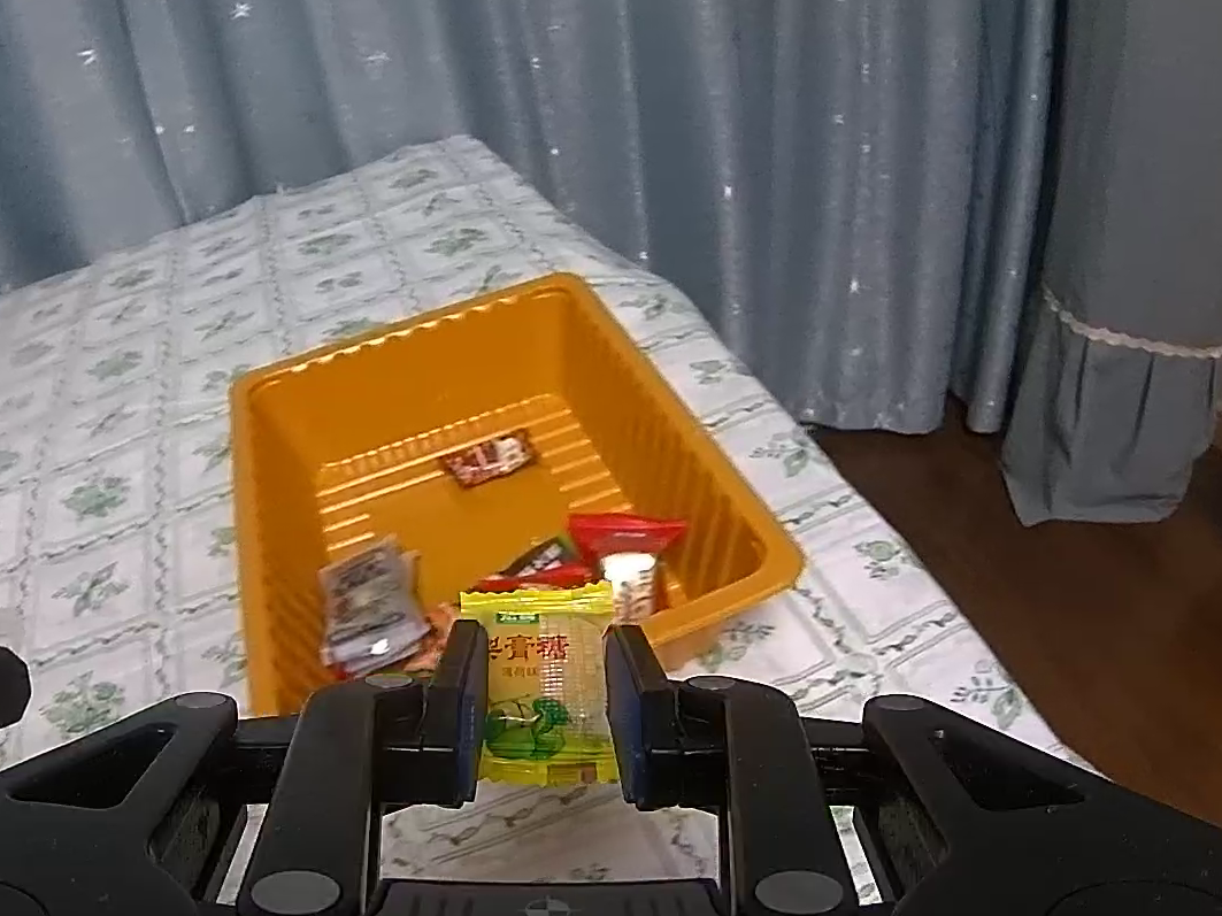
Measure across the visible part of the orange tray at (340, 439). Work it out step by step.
True span ≈ 22.9 cm
Edges: (236, 515), (725, 456)
Span in the image = sqrt((725 - 236)^2 + (515 - 456)^2) = 493 px
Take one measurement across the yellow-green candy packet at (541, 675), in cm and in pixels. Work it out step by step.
True span ≈ 3.4 cm
Edges: (535, 588), (549, 786)
Span in the image = sqrt((549 - 535)^2 + (786 - 588)^2) = 198 px
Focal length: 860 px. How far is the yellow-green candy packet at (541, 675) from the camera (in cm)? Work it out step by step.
Depth = focal length * true span / span in the image = 860 * 3.4 / 198 = 14.8 cm
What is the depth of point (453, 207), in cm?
76.5
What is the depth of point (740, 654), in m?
0.364
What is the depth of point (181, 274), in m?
0.774
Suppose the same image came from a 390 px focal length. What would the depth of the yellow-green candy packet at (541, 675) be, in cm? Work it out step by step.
Depth = focal length * true span / span in the image = 390 * 3.4 / 198 = 6.7 cm
